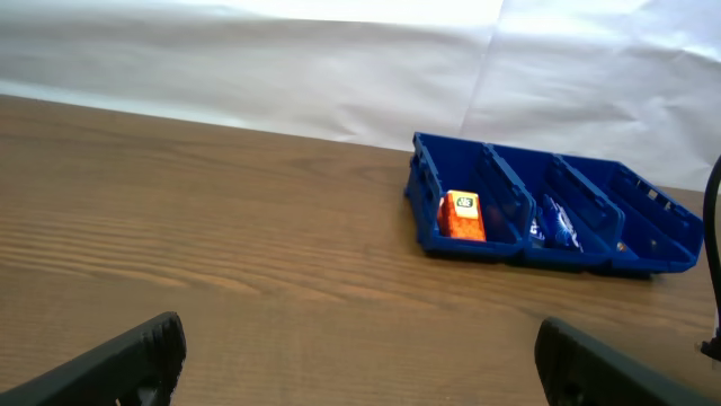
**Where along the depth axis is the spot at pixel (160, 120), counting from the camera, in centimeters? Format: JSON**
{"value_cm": 58.5}

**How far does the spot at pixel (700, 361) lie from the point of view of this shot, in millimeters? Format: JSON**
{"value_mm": 327}

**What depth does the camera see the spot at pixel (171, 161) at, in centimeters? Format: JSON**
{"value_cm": 48.1}

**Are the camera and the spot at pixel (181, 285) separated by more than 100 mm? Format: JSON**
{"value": true}

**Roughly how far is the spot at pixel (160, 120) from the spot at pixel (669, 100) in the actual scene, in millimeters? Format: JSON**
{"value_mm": 816}

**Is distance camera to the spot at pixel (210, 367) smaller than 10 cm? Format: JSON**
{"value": false}

